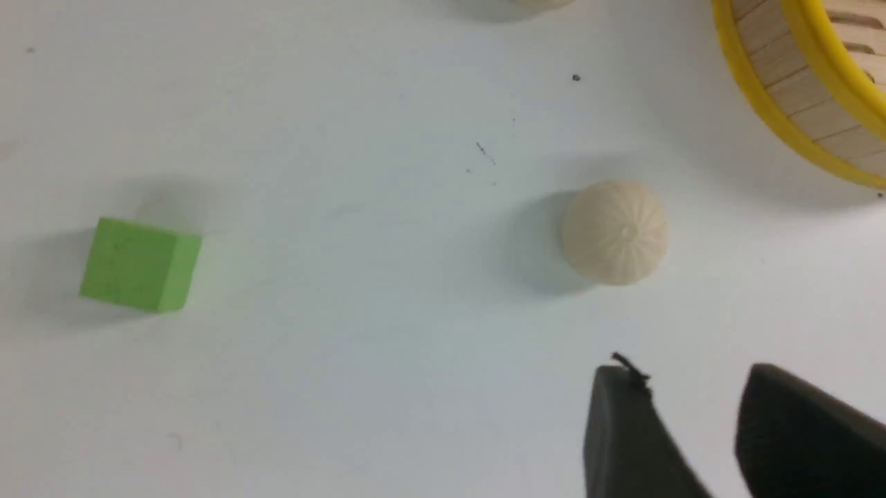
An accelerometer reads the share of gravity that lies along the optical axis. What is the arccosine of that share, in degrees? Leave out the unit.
6
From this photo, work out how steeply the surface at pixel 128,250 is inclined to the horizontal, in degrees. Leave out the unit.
4
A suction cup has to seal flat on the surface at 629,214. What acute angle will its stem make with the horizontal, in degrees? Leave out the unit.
70
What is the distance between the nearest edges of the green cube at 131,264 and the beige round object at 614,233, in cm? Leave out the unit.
17.5
